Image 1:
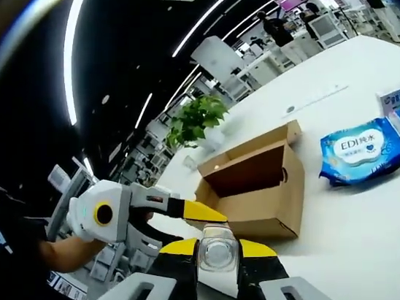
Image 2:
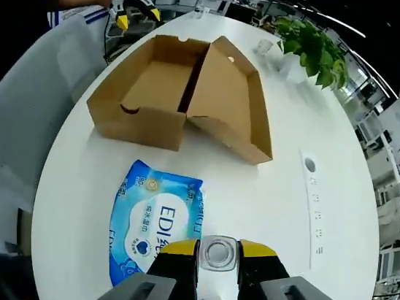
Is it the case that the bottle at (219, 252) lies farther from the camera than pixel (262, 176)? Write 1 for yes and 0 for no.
0

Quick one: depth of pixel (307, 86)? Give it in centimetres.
about 58.9 centimetres

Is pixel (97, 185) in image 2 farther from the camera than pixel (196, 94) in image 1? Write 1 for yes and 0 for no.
0

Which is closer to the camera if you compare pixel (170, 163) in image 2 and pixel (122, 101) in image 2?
pixel (170, 163) in image 2

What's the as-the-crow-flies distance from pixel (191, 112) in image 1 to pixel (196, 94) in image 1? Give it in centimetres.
about 545.7 centimetres

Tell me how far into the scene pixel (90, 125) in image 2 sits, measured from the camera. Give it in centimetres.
about 25.4 centimetres

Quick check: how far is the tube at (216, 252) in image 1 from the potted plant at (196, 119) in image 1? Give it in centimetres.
about 70.6 centimetres

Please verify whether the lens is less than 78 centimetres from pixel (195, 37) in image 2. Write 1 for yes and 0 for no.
1

